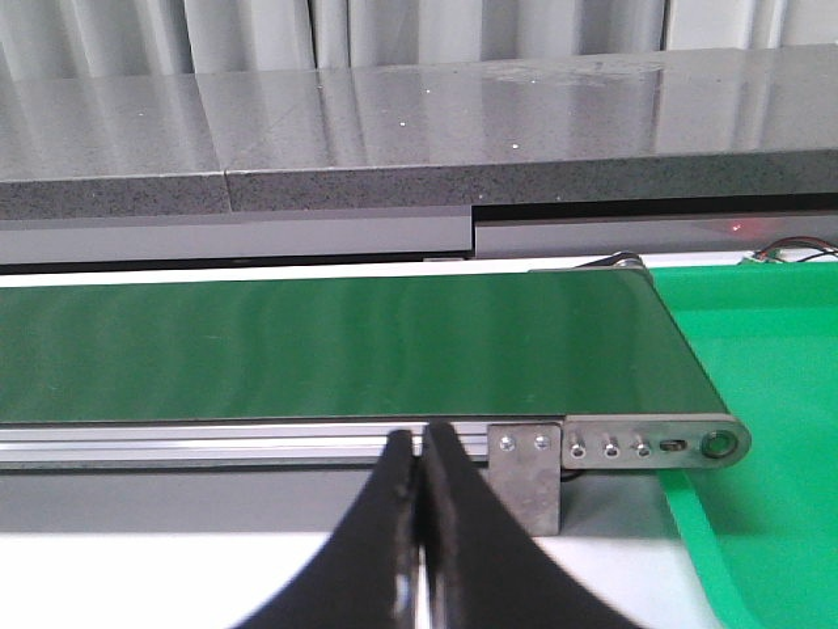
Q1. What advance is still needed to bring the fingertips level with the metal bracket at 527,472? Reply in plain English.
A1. Looking down the gripper's axis, the fingertips are behind the metal bracket at 527,472 by 0.159 metres.

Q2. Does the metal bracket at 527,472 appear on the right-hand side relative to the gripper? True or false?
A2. True.

